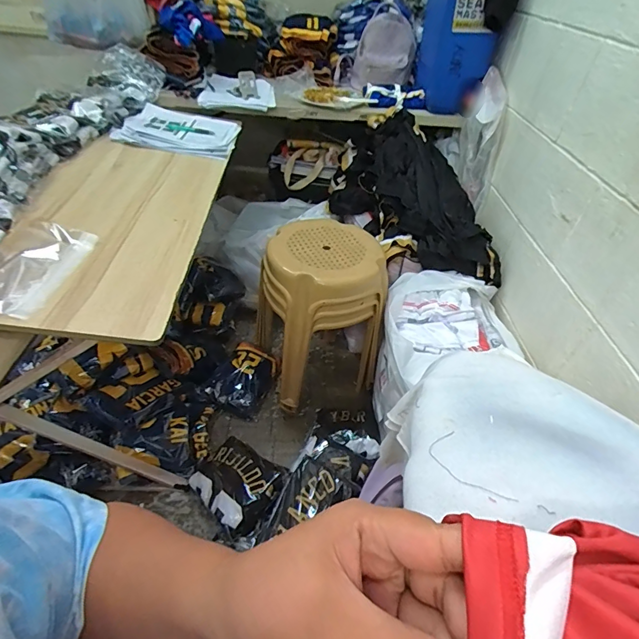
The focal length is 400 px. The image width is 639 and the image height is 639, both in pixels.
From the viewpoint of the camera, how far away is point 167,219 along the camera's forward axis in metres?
0.84

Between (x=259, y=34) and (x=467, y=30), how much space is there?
733 millimetres

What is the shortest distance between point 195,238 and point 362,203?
0.69 metres

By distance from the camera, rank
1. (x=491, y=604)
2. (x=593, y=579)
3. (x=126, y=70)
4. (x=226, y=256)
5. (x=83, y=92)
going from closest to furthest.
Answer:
1. (x=491, y=604)
2. (x=593, y=579)
3. (x=83, y=92)
4. (x=126, y=70)
5. (x=226, y=256)

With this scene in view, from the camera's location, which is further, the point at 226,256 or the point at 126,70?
the point at 226,256

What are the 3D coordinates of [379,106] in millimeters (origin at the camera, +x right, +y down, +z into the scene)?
(202, -715, 1341)

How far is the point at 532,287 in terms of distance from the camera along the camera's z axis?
1014 millimetres

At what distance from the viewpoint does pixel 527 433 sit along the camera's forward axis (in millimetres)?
428

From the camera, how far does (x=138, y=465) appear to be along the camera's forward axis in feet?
3.39

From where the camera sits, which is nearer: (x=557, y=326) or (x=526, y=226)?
(x=557, y=326)

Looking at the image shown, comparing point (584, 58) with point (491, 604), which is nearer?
point (491, 604)

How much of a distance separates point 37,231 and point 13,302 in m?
0.18

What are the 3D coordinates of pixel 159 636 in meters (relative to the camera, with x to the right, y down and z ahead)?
(-0.091, 0.180, 0.227)

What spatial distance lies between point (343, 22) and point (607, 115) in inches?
38.93

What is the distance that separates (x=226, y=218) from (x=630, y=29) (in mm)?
1283

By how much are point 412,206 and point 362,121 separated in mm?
410

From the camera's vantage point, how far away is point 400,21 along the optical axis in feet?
4.40

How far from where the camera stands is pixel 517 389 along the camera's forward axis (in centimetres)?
51.0

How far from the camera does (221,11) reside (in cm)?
133.4

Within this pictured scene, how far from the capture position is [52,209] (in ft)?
2.59

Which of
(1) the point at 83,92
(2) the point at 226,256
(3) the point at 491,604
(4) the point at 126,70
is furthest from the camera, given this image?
(2) the point at 226,256

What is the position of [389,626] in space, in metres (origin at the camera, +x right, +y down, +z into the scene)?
(0.027, 0.118, 0.153)

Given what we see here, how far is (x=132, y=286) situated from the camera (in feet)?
2.25
